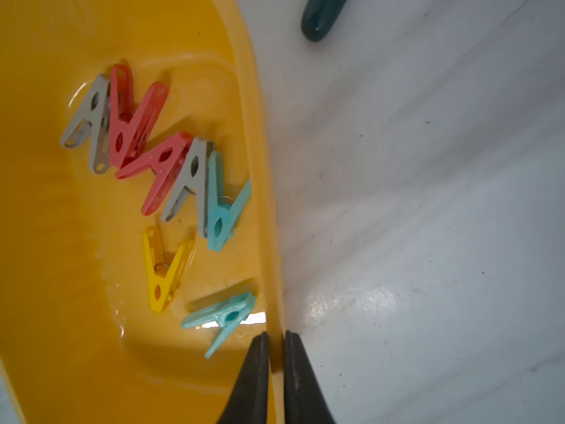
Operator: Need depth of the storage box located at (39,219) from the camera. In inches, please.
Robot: 6.0 inches.
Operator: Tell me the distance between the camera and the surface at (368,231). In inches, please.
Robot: 5.5 inches.
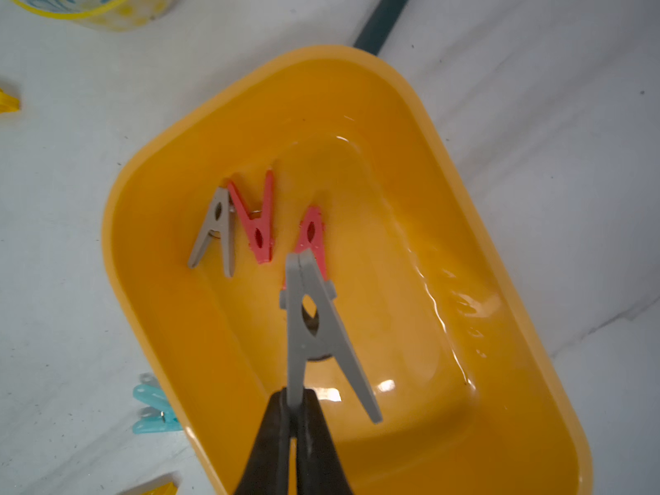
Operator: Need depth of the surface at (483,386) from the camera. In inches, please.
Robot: 7.7 inches.
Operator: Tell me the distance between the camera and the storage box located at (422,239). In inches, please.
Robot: 7.5 inches.
